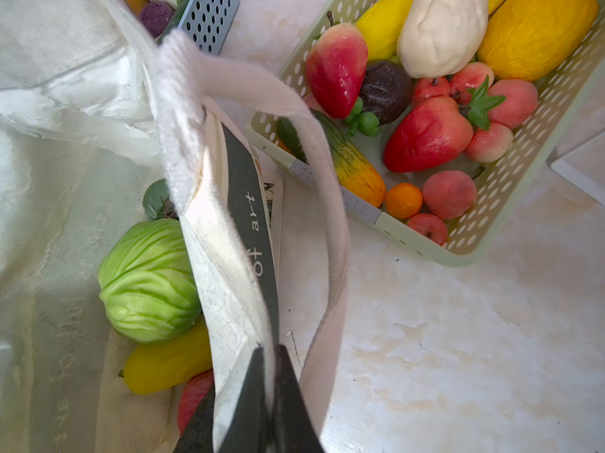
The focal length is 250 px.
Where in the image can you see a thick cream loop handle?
(338,257)

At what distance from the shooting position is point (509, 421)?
9.28 inches

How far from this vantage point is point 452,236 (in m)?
0.239

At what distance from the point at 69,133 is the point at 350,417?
0.311 m

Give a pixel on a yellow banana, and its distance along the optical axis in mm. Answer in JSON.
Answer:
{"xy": [169, 362], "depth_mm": 218}

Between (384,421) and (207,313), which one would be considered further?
(384,421)

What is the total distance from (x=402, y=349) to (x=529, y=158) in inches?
6.87

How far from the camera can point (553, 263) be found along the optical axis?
0.829 ft

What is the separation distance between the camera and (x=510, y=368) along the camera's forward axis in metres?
0.242

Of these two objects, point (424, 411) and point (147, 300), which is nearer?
point (147, 300)

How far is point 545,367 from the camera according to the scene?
23.9 cm

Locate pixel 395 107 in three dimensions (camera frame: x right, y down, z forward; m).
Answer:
(0.088, -0.108, 0.255)

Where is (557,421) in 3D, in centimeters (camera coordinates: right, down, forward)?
(19.4, 14.1, 23.2)

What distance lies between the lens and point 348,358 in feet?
0.850

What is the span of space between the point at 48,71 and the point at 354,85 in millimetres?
215

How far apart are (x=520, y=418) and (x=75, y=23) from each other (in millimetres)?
367

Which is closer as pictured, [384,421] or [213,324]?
[213,324]

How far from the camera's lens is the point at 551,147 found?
0.193 meters

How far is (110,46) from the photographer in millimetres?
90
